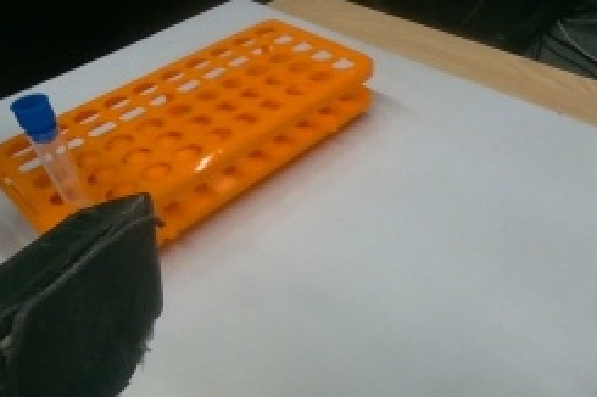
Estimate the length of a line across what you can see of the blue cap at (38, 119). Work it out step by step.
Actual span ~ 2.3 cm
Opposite edges: (24, 95), (50, 140)
Span in the image = sqrt((50 - 24)**2 + (140 - 95)**2) = 52 px
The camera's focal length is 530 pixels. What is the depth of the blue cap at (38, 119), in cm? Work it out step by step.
Depth = focal length * actual span / span in the image = 530 * 2.3 / 52 = 23.4 cm
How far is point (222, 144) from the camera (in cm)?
32.3
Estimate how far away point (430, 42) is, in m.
0.551
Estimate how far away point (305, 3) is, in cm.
64.1
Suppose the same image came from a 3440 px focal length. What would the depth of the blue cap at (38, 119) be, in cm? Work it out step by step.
Depth = focal length * actual span / span in the image = 3440 * 2.3 / 52 = 152.2 cm
